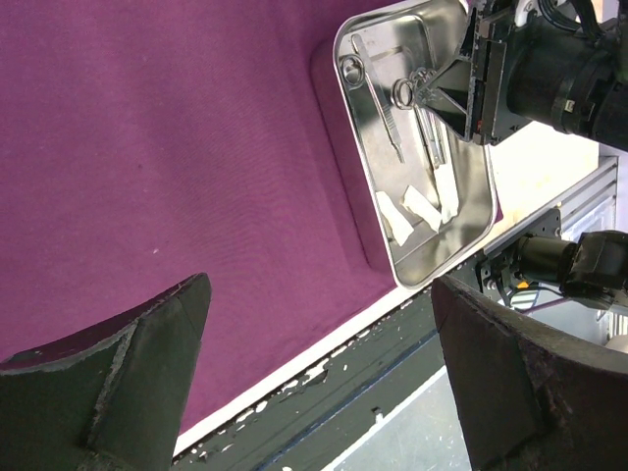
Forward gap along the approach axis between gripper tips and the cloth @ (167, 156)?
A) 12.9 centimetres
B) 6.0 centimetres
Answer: A
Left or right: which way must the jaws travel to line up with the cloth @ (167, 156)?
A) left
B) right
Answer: A
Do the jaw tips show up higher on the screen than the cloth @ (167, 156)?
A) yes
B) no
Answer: B
